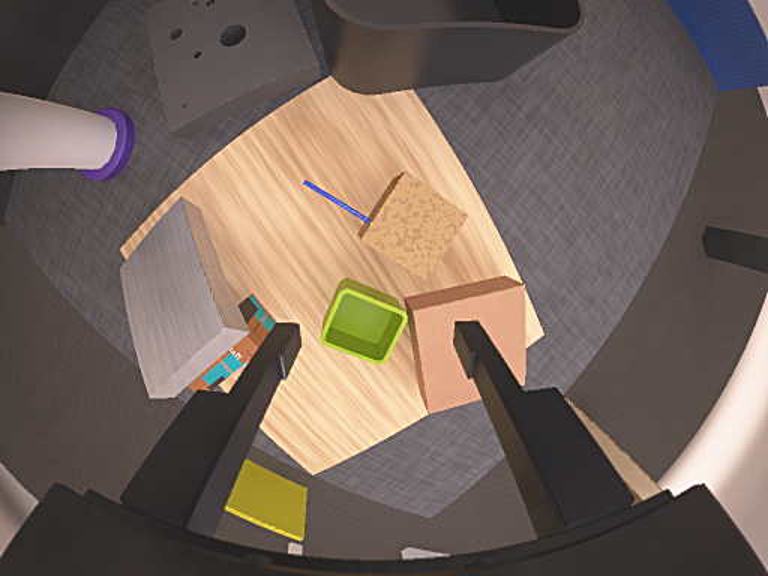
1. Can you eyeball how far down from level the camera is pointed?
Around 74 degrees
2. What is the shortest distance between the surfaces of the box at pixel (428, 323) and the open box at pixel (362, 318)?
Around 0.2 in
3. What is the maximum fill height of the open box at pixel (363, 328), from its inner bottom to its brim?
Around 1.7 in
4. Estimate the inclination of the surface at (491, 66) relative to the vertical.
Around 0 degrees
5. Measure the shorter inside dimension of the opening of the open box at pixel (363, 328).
Around 2.1 in
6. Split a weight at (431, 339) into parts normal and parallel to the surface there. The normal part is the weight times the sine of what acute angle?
Around 90 degrees
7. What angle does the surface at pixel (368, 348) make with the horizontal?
Around 88 degrees
